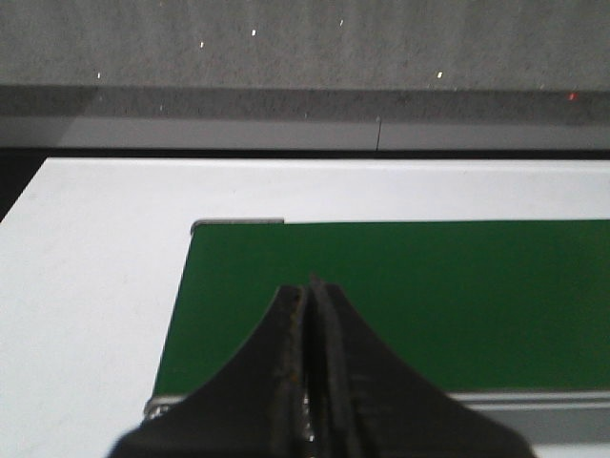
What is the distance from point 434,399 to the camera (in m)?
0.067

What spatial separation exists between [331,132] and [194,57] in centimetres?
18.3

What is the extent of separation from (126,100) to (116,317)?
0.857ft

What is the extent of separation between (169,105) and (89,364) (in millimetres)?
298

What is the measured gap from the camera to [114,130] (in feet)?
1.889

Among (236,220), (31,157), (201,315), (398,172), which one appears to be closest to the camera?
(201,315)

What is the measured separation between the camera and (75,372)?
372 millimetres

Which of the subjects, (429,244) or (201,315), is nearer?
(201,315)

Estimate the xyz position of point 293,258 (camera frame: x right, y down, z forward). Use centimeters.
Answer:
(-1.0, 4.0, 37.1)

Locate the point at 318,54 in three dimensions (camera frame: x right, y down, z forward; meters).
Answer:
(0.015, -0.175, 0.538)

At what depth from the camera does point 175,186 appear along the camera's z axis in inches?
21.67

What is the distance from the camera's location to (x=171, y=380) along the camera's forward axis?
294 millimetres

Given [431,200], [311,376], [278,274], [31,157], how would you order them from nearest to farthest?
[311,376], [278,274], [431,200], [31,157]

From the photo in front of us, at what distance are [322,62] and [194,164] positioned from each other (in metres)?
0.199

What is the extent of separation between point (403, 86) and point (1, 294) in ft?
1.496

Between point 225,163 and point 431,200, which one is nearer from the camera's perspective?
point 431,200

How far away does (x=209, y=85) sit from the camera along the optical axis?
20.99 inches

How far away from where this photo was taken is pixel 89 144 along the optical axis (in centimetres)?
59.3

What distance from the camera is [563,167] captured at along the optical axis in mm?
574

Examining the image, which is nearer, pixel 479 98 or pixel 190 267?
pixel 190 267

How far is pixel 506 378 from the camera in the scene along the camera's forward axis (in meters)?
0.294

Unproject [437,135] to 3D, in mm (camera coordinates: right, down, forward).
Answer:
(161, -88, 572)

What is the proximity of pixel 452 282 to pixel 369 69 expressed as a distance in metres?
0.287
